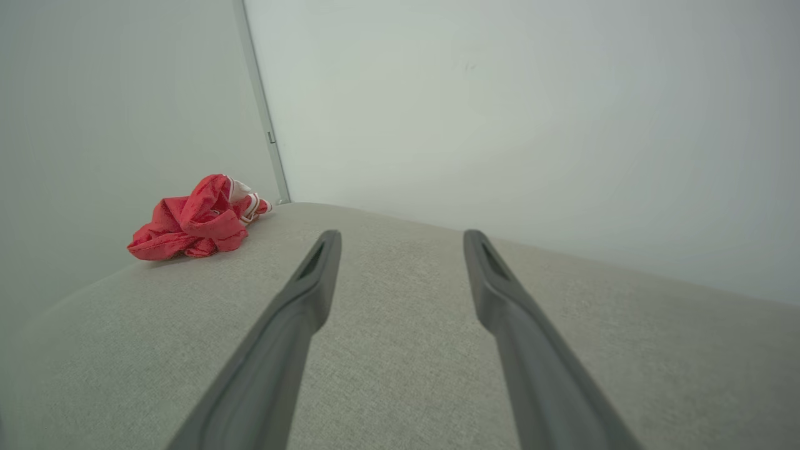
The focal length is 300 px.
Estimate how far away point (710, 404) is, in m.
0.199
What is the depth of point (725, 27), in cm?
35.6
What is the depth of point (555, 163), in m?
0.530
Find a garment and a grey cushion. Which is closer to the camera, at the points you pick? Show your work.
Garment: at (198, 224), depth: about 40.1 cm
Grey cushion: at (684, 347), depth: about 24.6 cm
Depths: 24.6 < 40.1
Closer: grey cushion
